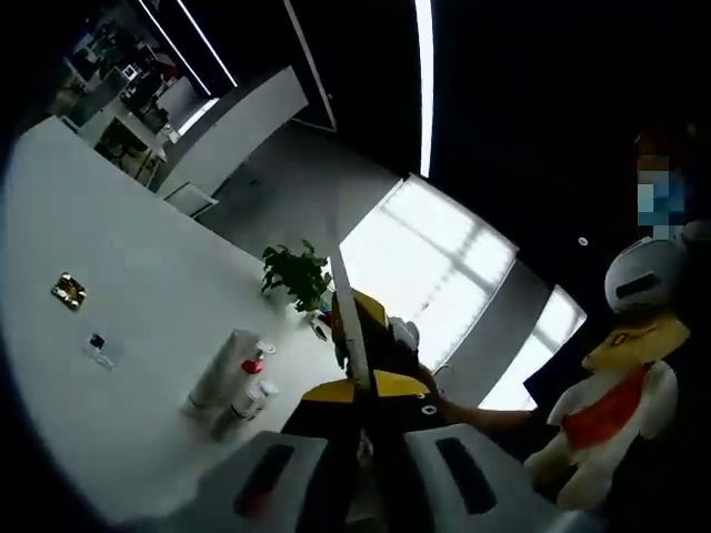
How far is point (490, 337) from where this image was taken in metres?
2.192

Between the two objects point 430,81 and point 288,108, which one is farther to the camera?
point 288,108

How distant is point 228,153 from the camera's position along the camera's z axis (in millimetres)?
2373

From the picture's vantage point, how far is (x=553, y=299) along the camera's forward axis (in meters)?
2.146

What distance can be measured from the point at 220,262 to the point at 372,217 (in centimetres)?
215.7

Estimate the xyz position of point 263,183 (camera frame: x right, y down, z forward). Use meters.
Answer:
(-1.449, -1.236, 3.171)

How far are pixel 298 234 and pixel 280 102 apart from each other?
1.833 m

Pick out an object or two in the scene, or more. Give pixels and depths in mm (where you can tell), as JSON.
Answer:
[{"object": "dark cap", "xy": [97, 342]}, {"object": "pale bottle", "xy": [246, 406], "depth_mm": 238}, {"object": "red-capped bottle", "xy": [253, 363], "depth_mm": 293}, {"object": "tilted white table", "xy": [134, 257]}, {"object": "white tube", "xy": [219, 370], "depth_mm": 235}, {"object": "potted plant", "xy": [297, 272], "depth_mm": 1054}]

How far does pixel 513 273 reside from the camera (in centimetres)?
232.7

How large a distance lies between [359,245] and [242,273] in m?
1.804

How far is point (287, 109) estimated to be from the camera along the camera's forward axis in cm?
255.9

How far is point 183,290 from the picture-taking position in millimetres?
499

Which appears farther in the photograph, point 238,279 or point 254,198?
point 254,198

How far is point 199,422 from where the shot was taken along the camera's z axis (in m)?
0.229

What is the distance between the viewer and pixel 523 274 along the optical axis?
2.299m

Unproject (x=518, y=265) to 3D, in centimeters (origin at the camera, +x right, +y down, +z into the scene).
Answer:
(188.4, 0.0, 233.8)

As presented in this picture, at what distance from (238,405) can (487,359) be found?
2579mm

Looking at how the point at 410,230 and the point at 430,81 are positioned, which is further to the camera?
the point at 410,230
